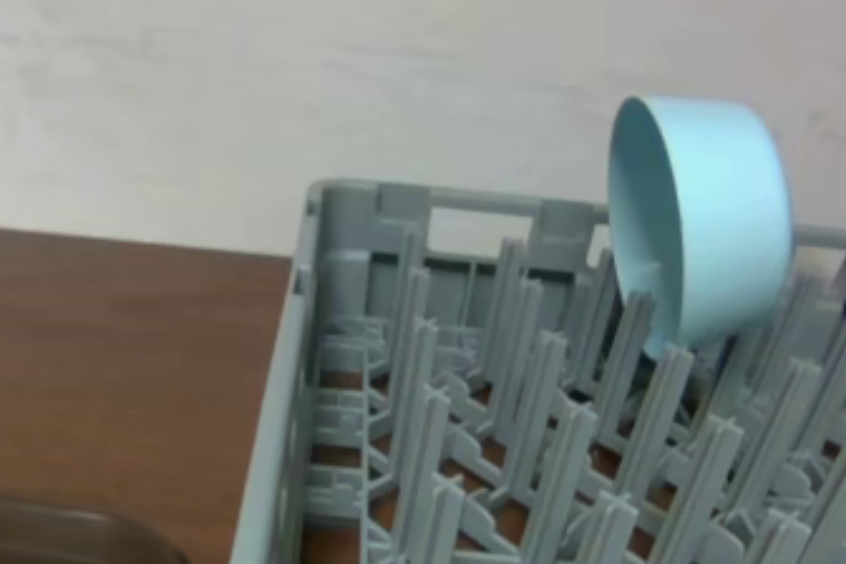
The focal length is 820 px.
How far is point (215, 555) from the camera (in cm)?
34.2
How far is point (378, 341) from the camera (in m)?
0.484
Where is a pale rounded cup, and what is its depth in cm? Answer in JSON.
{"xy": [701, 210], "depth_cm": 31.2}
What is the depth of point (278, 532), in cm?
23.2
